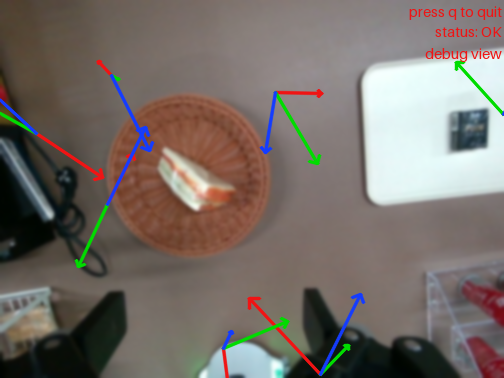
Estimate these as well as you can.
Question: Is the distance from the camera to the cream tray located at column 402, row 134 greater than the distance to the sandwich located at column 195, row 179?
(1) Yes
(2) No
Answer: 1

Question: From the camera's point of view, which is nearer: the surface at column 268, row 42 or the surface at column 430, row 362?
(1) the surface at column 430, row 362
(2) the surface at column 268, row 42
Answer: 1

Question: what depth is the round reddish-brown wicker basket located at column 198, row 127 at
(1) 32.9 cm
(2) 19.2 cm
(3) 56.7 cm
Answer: 3

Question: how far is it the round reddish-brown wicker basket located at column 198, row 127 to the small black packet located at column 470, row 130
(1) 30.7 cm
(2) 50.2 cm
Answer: 2

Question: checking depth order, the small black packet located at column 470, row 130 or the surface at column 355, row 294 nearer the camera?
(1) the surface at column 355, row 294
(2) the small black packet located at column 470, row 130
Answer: 2

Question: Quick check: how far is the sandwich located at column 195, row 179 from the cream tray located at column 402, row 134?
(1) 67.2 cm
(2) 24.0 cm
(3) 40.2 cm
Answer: 3

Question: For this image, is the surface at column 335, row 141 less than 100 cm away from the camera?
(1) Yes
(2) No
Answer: 1

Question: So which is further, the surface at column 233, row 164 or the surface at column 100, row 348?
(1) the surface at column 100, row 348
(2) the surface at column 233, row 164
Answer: 2

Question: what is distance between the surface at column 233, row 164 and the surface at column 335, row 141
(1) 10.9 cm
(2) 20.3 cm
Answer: 2

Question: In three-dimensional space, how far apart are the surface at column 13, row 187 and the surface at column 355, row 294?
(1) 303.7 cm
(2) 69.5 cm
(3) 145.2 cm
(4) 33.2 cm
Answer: 2

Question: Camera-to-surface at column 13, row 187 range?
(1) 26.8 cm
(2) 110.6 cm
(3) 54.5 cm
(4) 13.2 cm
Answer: 3

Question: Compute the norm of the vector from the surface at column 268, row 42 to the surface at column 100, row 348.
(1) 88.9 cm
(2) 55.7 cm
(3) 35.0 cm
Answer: 2

